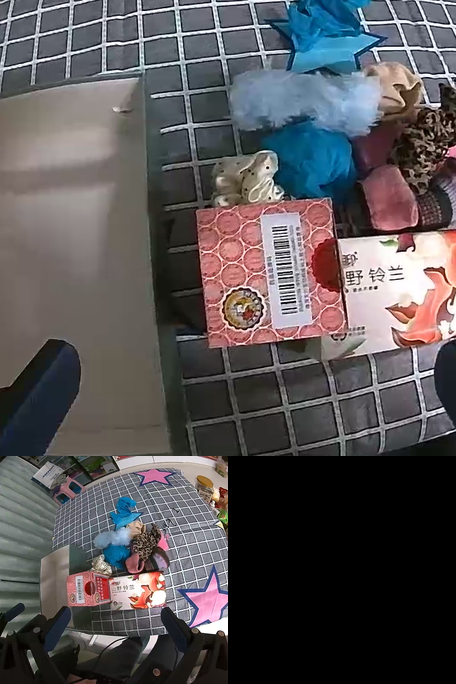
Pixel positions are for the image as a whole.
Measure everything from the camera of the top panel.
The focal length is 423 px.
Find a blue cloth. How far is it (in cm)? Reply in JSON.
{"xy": [311, 160], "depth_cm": 34.2}
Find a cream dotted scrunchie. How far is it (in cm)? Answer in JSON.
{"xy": [246, 177], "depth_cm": 33.7}
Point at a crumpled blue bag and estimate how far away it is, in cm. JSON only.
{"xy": [329, 5], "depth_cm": 41.7}
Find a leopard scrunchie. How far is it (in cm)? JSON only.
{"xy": [435, 129], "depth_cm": 31.7}
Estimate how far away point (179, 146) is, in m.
0.389
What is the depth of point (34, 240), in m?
0.356
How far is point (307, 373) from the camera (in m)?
0.345
